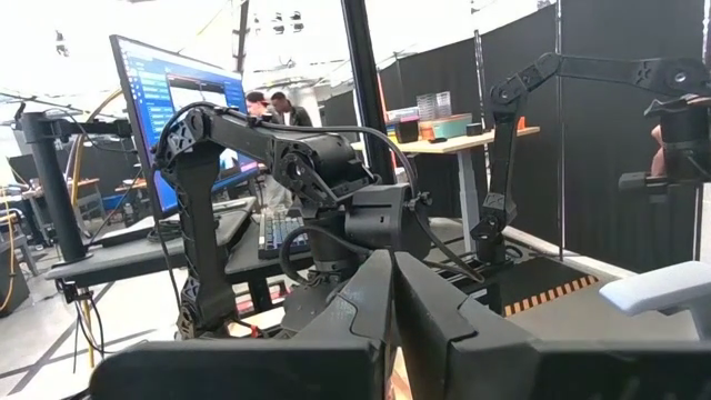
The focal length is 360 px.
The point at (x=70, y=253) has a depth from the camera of 95.2cm.
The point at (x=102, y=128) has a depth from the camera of 99.5cm.
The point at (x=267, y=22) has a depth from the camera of 438.4cm.
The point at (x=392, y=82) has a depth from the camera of 366.2cm.
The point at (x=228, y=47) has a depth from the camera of 424.2cm.
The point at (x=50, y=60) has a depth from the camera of 376.7cm.
